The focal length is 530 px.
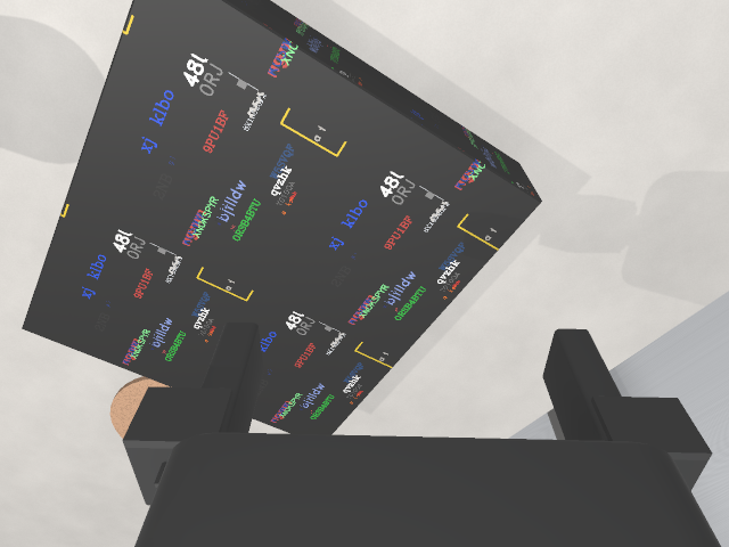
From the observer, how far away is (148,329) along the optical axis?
27.7cm

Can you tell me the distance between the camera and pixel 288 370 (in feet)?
0.96

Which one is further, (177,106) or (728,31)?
(728,31)

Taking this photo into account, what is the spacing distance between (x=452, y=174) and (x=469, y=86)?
0.05 m

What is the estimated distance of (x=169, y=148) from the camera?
8.71 inches

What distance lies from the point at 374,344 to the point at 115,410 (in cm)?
20.7

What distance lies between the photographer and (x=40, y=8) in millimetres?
232

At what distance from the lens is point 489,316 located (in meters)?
0.33

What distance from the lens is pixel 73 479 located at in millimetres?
422

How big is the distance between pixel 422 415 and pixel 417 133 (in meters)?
0.23

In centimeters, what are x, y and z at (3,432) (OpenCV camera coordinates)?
(-26.4, 11.6, 39.1)

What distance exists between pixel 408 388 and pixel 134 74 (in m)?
0.25

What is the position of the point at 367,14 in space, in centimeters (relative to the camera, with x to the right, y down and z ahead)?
(0.1, -11.3, 23.3)

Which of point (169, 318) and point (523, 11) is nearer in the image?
point (523, 11)

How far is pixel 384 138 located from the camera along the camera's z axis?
219mm

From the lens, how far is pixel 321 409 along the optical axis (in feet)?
1.02

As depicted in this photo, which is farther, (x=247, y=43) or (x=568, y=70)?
(x=568, y=70)

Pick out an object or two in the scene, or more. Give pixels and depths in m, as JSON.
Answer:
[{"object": "box", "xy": [267, 210], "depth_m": 0.237}]
